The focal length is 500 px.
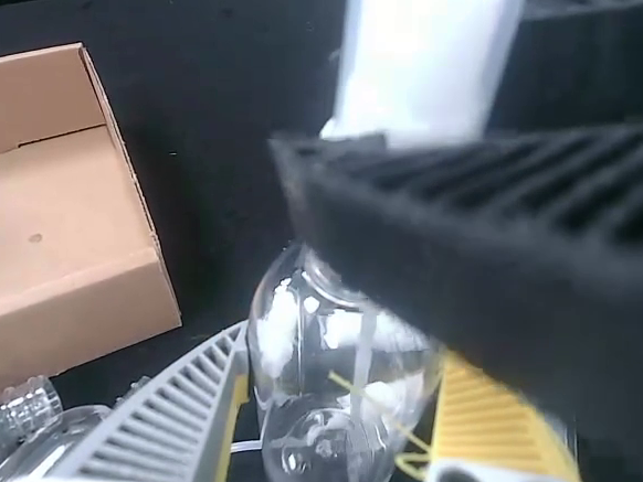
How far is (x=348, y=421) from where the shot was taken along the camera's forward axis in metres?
0.106

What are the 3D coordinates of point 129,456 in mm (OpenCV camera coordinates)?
(-31, 34, 80)

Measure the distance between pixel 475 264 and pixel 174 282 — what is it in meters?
0.208

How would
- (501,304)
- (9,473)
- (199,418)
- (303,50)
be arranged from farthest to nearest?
1. (303,50)
2. (9,473)
3. (199,418)
4. (501,304)

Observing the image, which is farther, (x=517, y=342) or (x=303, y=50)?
(x=303, y=50)

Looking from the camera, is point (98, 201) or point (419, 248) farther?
point (98, 201)

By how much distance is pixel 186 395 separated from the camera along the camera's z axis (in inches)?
3.74

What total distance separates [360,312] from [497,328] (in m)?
0.031

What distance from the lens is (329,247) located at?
0.276 feet

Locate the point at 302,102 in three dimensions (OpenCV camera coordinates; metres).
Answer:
(-0.013, -0.095, 0.340)

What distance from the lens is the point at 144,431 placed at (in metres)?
0.086

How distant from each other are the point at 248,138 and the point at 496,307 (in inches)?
10.66

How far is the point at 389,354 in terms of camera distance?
0.318 ft

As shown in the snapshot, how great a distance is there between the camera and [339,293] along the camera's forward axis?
9.3 cm

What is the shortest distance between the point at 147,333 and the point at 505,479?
0.592ft

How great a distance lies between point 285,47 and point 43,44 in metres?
0.180

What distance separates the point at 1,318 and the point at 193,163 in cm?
15.4

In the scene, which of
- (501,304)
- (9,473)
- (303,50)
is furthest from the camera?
(303,50)

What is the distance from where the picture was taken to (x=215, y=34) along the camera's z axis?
0.384 metres

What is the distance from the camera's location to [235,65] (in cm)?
36.2

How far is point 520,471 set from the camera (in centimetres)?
7.6

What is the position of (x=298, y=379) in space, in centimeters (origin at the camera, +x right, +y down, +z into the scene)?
(-0.5, 2.8, 10.3)

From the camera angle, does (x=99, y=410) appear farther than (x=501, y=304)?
Yes
